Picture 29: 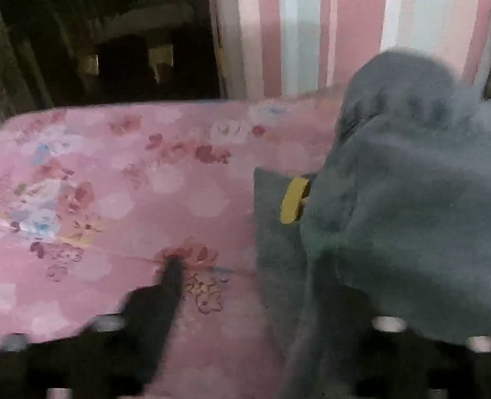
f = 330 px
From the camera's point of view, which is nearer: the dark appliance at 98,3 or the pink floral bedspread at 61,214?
the pink floral bedspread
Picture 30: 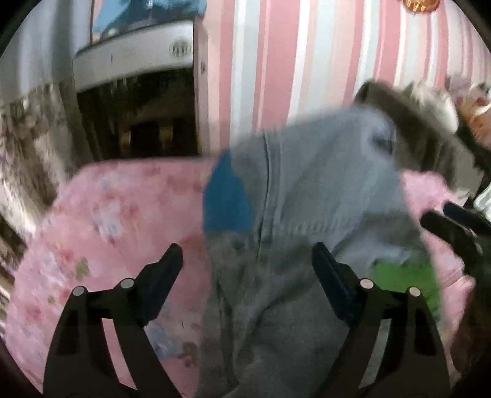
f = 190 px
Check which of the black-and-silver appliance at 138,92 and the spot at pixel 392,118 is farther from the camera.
the spot at pixel 392,118
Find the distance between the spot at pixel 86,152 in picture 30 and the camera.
43.2 cm
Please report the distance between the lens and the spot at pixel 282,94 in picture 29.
80.4 cm
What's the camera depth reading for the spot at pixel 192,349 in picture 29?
15.1 cm
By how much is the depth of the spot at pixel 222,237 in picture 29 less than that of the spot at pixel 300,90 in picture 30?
46.0 cm
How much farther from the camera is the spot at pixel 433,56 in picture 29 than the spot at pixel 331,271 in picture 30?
56.7 cm
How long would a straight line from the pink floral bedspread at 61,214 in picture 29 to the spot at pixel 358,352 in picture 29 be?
22.4 cm
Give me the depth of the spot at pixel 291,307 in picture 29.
15.3 cm
